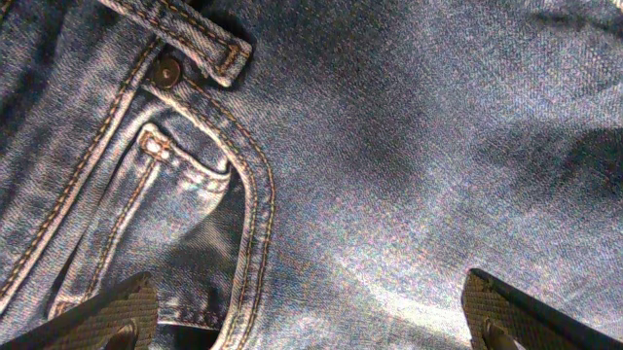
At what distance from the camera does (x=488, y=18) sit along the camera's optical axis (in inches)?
4.51

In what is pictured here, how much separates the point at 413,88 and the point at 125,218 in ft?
0.430

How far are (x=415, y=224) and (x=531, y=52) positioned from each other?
0.082 m

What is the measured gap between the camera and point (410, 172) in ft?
0.441

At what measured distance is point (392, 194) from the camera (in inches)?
5.41

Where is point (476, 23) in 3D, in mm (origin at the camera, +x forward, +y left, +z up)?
(116, -60, 56)

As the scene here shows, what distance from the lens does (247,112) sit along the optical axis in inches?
4.90

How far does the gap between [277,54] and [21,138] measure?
9.8 cm

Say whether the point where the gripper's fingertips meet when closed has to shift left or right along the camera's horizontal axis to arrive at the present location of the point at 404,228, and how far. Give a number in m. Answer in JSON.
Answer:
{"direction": "right", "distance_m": 0.043}

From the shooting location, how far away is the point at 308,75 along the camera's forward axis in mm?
120

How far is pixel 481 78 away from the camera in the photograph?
0.123 metres

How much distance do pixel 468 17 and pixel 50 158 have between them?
0.163m

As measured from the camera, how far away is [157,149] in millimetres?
124

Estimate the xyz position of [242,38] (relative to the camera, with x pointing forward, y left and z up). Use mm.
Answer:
(114, 25, 50)

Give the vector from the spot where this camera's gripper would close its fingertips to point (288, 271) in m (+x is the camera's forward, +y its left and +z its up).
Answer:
(0.058, 0.011, -0.013)

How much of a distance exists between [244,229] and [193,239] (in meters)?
0.028

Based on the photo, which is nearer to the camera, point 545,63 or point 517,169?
point 545,63

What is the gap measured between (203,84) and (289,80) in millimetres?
32

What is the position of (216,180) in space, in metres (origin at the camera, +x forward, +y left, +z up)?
(0.132, 0.040, -0.002)

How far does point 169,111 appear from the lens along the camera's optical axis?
12.1cm

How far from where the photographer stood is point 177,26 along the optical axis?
4.20 inches

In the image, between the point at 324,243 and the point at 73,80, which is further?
the point at 324,243

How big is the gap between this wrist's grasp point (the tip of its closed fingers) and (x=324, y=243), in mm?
55

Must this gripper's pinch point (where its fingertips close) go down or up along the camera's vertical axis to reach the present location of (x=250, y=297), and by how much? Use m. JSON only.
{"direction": "down", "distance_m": 0.025}
